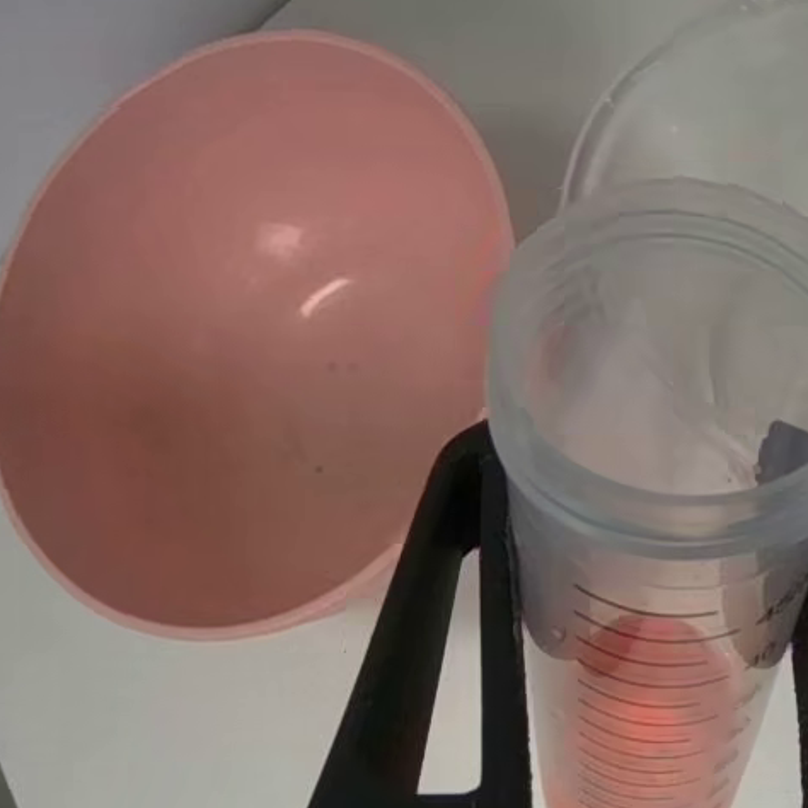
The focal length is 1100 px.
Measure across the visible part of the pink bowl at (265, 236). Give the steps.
Actual size ≈ 14.8 cm
Edge pixels: (86, 601), (400, 61)
Apparent size = √((400 - 86)² + (601 - 61)²) = 625 px
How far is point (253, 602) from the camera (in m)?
0.276
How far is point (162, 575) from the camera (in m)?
0.282
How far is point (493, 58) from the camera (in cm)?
33.6
